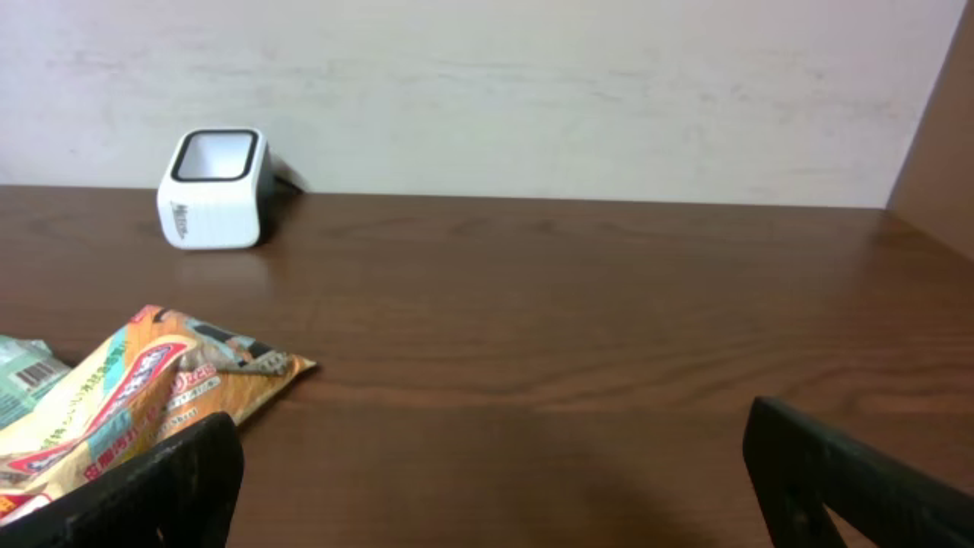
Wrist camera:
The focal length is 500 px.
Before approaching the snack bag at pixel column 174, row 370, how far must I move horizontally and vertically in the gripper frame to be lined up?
176 millimetres to the left / 96 millimetres down
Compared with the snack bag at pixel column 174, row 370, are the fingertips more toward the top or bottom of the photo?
bottom
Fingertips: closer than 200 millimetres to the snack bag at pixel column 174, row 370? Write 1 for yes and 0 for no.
0
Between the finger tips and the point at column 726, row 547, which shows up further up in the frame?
the finger tips
